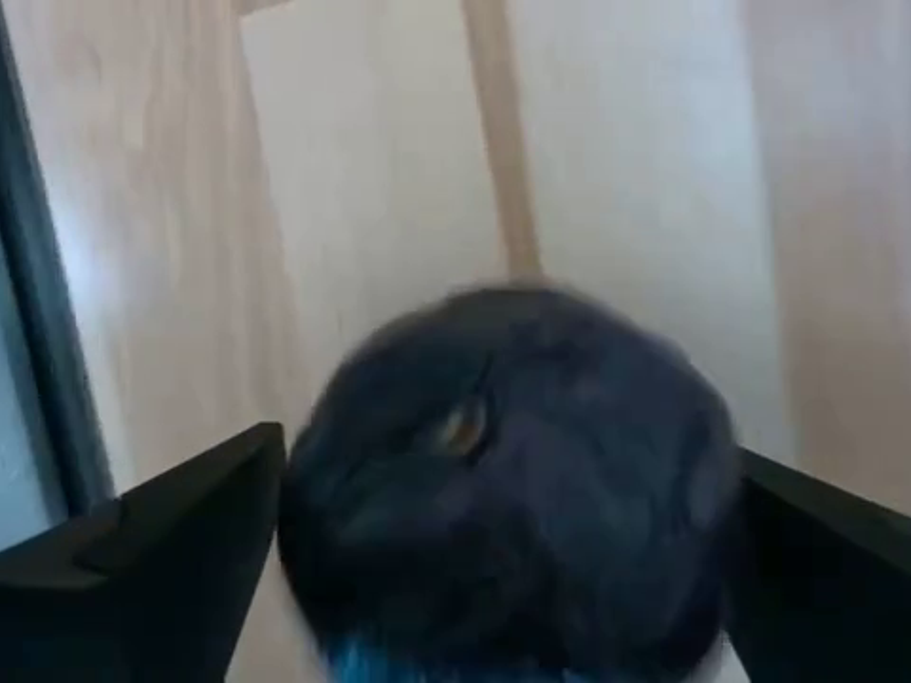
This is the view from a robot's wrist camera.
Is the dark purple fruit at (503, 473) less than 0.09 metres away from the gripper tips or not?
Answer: yes
